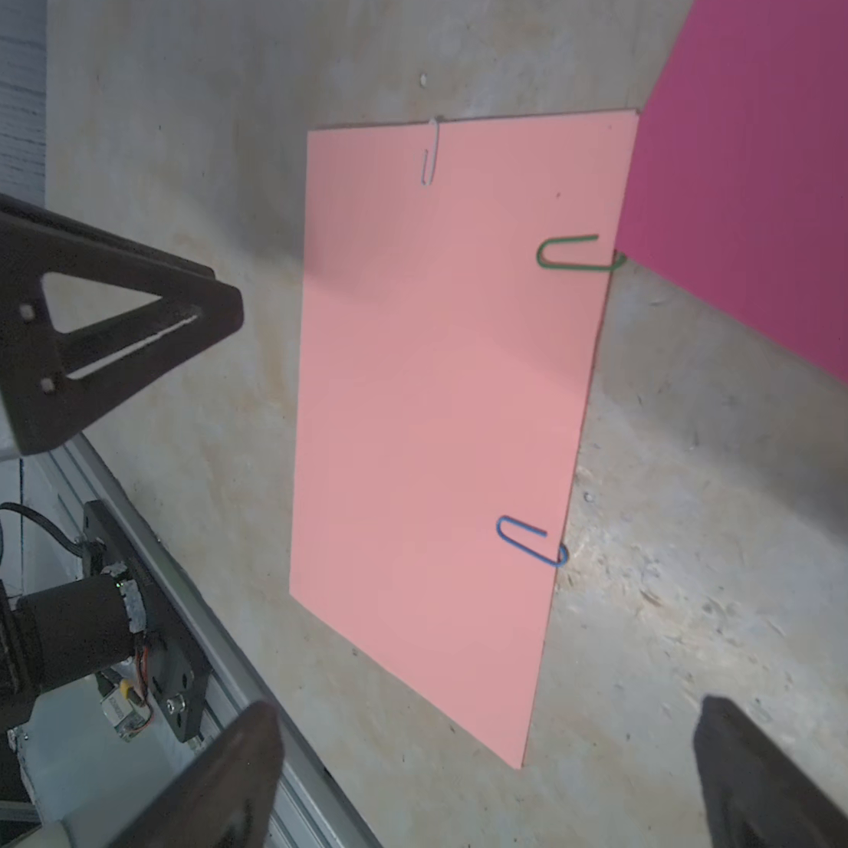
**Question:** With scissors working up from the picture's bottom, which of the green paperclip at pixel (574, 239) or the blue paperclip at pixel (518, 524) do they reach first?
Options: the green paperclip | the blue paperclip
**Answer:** the blue paperclip

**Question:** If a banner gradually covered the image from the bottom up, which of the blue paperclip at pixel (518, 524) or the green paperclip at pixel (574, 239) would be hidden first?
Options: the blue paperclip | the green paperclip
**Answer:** the blue paperclip

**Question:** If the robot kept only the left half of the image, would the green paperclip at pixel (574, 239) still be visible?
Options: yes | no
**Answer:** no

